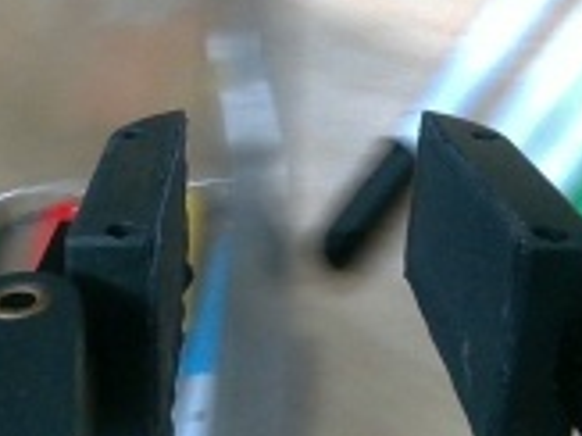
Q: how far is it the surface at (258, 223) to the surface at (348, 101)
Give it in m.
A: 0.161 meters.
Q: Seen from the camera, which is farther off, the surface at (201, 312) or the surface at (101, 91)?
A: The surface at (101, 91).
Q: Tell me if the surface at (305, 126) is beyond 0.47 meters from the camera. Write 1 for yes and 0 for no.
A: 0
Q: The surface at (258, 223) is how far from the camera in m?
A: 0.120 meters.
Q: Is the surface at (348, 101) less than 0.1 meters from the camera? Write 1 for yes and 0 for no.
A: 0
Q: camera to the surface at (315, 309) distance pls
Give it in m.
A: 0.249 meters.
